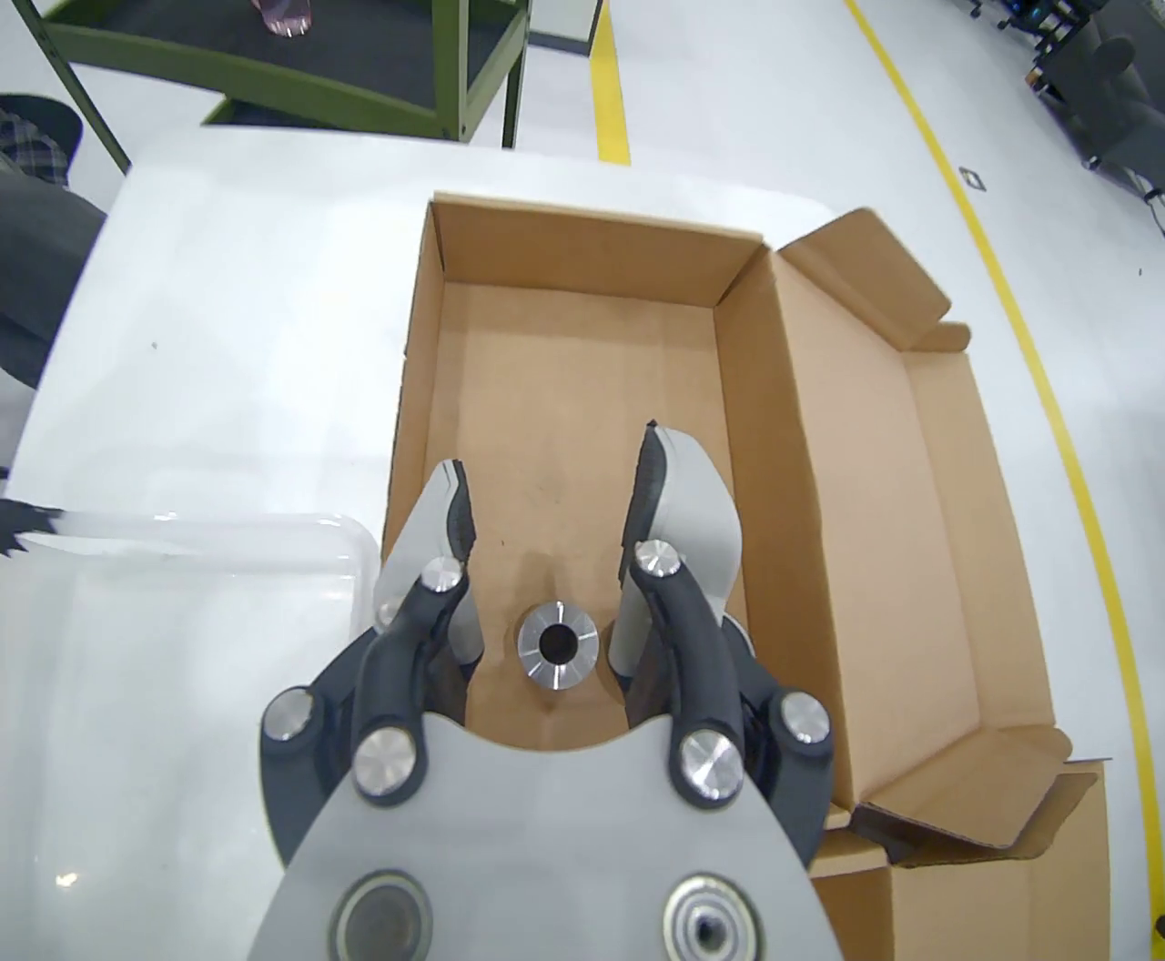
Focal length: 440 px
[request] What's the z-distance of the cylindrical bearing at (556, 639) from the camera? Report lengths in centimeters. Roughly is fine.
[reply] 21 centimeters
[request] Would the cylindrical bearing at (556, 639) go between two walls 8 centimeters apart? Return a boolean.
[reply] True
